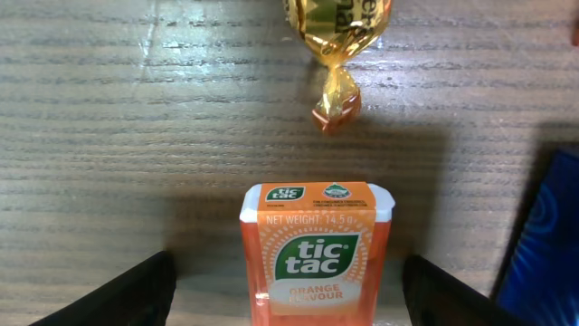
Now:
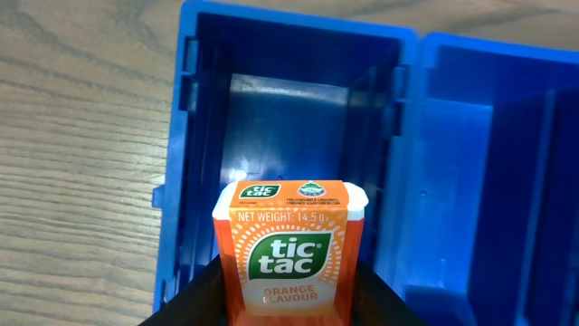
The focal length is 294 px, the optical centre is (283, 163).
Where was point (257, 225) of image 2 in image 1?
moved
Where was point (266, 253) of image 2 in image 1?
moved
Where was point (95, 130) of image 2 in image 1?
out of view
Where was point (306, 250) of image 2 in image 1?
moved
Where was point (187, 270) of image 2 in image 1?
out of view
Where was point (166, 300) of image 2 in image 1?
on the gripper
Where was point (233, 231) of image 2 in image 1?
moved
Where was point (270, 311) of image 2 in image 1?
moved
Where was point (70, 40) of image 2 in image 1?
out of view
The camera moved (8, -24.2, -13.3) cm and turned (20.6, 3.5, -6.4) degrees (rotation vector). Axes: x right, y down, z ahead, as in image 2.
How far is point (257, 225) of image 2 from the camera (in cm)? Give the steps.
Match in image 1: it moved, so can't triangulate
Depth ≈ 7.0 cm
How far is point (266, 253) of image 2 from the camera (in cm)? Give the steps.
Match in image 1: it moved, so can't triangulate
Depth ≈ 7.3 cm
